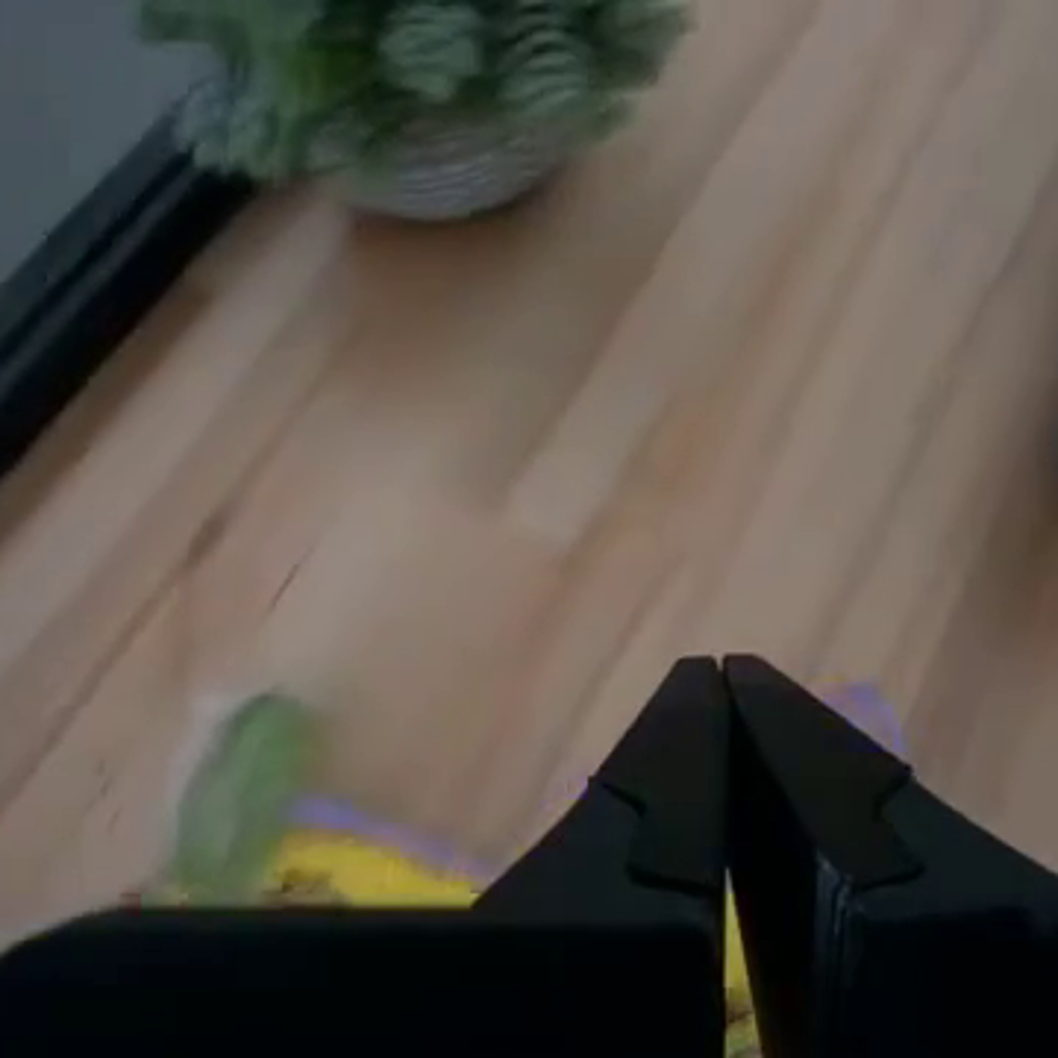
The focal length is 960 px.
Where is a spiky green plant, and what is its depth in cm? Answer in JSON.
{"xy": [339, 72], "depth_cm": 20.0}
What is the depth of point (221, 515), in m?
0.26
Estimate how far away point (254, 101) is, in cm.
21.9
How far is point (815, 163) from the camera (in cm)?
29.4
